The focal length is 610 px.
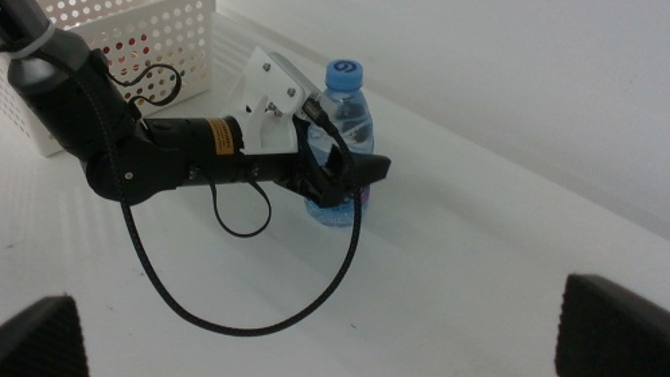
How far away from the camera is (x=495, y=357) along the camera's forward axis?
51.5 centimetres

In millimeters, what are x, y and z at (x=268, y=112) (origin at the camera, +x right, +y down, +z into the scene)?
(-54, -62, 491)

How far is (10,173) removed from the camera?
63.6cm

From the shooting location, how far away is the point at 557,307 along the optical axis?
0.56 m

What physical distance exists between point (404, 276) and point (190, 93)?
381 mm

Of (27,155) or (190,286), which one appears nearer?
(190,286)

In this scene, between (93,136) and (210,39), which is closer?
(93,136)

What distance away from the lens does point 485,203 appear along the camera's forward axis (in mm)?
661

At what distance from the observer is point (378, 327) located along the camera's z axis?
52.5 centimetres

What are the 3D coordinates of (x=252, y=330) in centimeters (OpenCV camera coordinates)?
(-6.9, 11.9, 50.9)

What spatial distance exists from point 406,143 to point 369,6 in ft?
0.70

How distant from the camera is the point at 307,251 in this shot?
58.3 cm

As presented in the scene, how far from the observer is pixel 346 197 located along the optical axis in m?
0.53

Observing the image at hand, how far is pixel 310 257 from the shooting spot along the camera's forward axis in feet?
1.89

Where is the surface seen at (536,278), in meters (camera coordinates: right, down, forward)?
(0.189, 0.084, 0.589)

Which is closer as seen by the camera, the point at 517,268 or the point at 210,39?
the point at 517,268

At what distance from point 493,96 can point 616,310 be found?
67.4 cm

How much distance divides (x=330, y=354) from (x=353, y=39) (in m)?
0.50

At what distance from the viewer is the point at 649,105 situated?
62.6cm

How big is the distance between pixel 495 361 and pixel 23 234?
0.45m

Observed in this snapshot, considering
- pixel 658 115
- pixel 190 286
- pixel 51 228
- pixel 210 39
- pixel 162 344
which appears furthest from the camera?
pixel 210 39

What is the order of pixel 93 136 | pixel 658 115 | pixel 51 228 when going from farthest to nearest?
pixel 658 115 → pixel 51 228 → pixel 93 136

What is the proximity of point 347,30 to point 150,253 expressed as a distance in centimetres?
45.6
